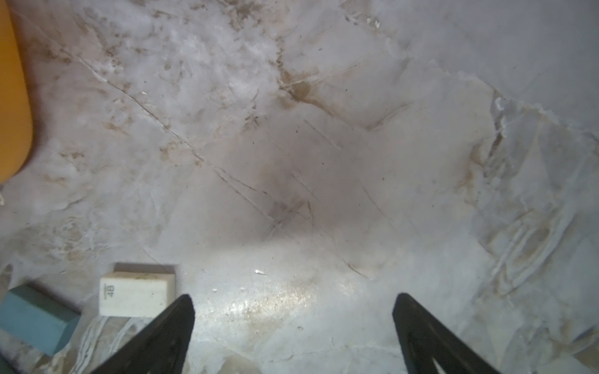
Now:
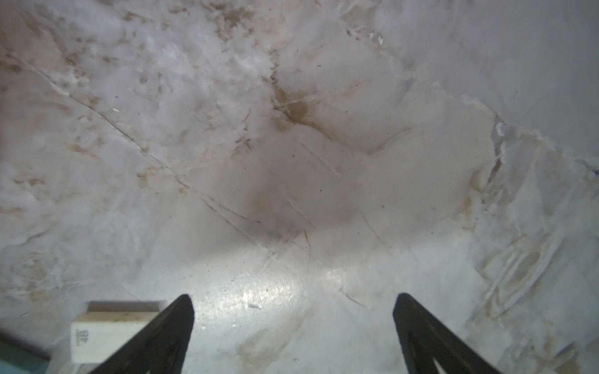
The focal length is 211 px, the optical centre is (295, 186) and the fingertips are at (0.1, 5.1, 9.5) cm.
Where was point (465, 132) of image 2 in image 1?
[463, 107]
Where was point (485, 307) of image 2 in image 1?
[492, 284]
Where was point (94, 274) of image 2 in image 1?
[121, 237]
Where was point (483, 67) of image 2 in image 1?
[479, 45]
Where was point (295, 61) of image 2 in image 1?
[299, 46]
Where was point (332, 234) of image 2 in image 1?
[334, 205]
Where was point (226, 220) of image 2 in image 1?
[236, 191]
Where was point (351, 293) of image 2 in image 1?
[353, 264]
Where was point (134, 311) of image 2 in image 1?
[153, 272]
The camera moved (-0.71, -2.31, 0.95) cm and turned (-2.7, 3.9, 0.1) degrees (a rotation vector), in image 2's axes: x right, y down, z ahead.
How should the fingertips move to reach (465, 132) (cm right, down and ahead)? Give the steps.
In image 1: (463, 107)
Lens distortion: small, but non-square pixels can throw off triangulation
Depth by eye: about 13.3 cm
Right of the camera: about 10.8 cm
Down from the camera: about -3.2 cm
From the fingertips = (right, down, depth) - fingertips = (10.8, -3.2, 13.3) - (0.1, 5.1, 9.5) = (10.7, -8.3, 3.8) cm
Would the fingertips close on that exact spot? no
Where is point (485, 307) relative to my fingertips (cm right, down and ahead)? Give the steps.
In image 1: (492, 284)
Lens distortion: small
Without the rotation = (492, 284) rotated by (2.7, -3.9, -0.1) degrees = (463, 267)
Disparity in y = 267 - 307 = -40 px
Pixels from centre = 267 - 186 = 81 px
Depth = (focal length * move down - pixels from centre * move ahead) / disparity = (211 * (-2.31) - 81 * 0.95) / (-40) = (-487.41 - 76.95) / (-40) = -564.36 / (-40) = 14.1 cm
Right of the camera: about 12.8 cm
Down from the camera: about 7.6 cm
From the fingertips = (right, down, depth) - fingertips = (12.8, 7.6, 14.1) - (0.1, 5.1, 9.5) = (12.7, 2.5, 4.6) cm
Would the fingertips close on that exact spot? no
